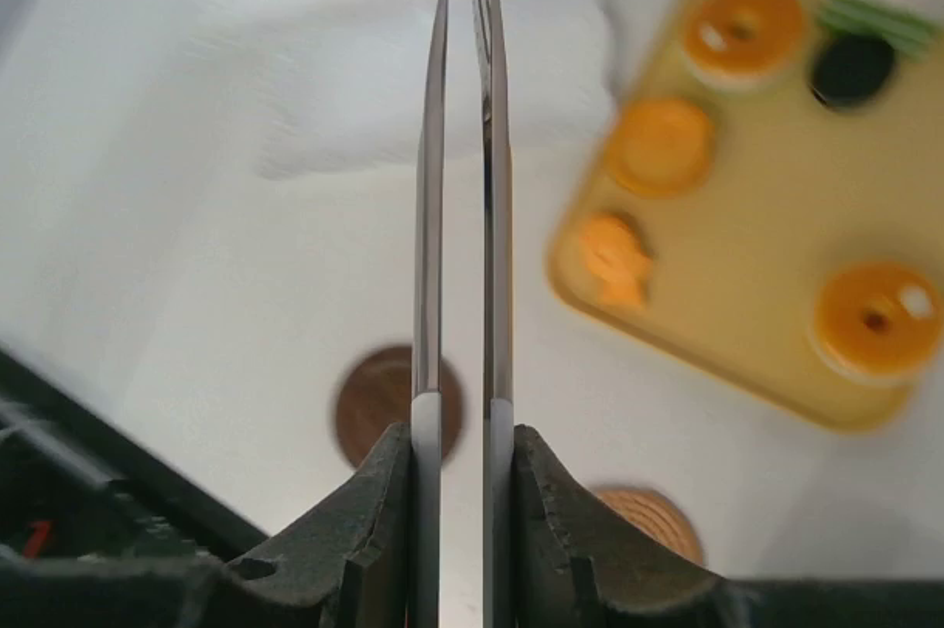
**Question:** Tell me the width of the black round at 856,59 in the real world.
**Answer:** 4.1 cm or so.

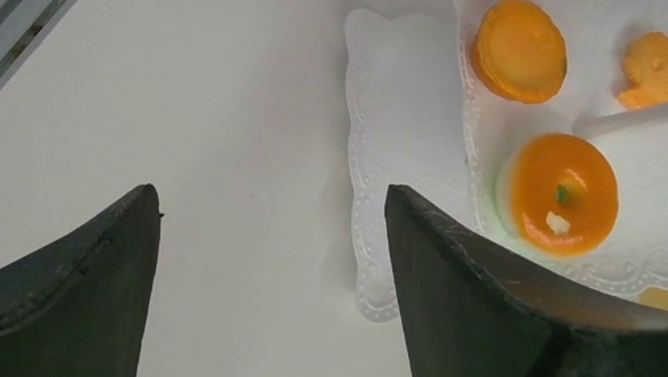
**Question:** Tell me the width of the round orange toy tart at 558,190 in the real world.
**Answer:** 6.6 cm or so.

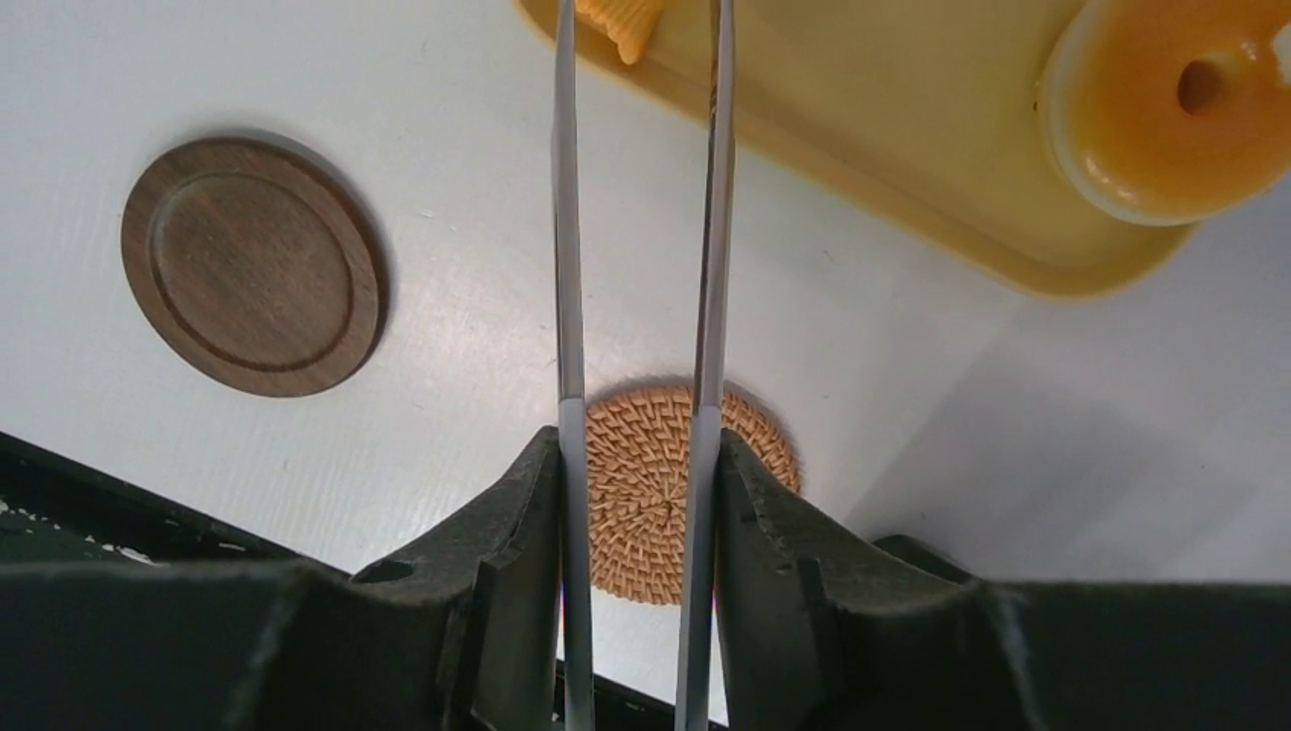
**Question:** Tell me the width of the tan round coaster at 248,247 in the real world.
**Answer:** 8.8 cm or so.

